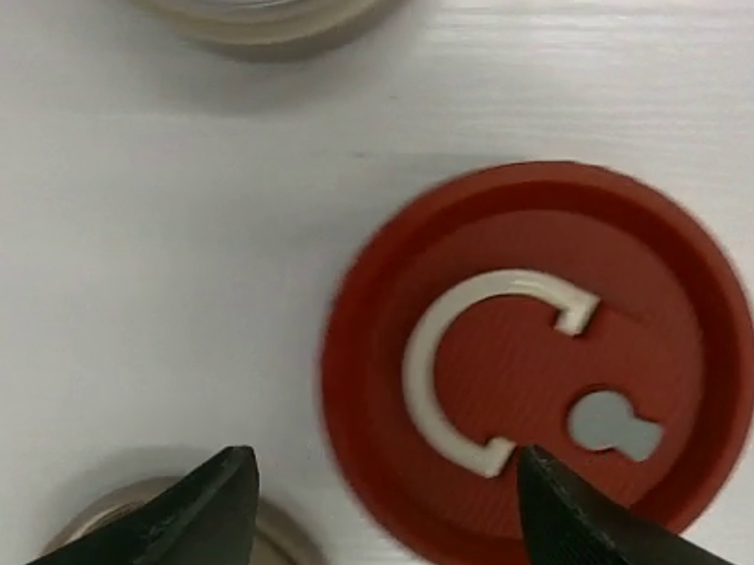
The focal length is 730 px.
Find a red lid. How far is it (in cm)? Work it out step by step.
Pixel: (541, 304)
Edges: (329, 440), (741, 292)
Span in the image = √((741 − 329)² + (440 − 292)²) = 438 px
Physical span ≈ 11.1 cm
Distance from the camera = focal length × physical span / span in the image = 730 × 11.1 / 438 = 18.5 cm
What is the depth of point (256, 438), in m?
0.26
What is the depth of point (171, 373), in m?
0.25
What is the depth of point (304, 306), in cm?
24.7
